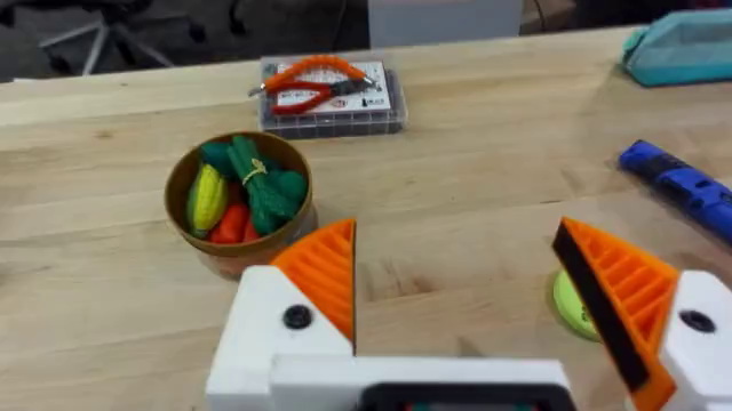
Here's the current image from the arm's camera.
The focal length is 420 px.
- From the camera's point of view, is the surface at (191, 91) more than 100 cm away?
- No
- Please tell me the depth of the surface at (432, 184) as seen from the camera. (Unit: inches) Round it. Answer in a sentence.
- From the lens, the surface at (432, 184) is about 20 in away.
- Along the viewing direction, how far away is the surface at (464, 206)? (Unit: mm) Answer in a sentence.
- Relative to the camera, the surface at (464, 206) sits at a depth of 498 mm.
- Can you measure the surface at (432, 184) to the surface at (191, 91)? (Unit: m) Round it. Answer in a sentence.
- Between the surface at (432, 184) and the surface at (191, 91), the distance is 0.30 m.
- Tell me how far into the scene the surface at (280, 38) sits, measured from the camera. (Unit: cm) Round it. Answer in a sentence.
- In this image, the depth of the surface at (280, 38) is roughly 196 cm.
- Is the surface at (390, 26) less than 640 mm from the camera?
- No
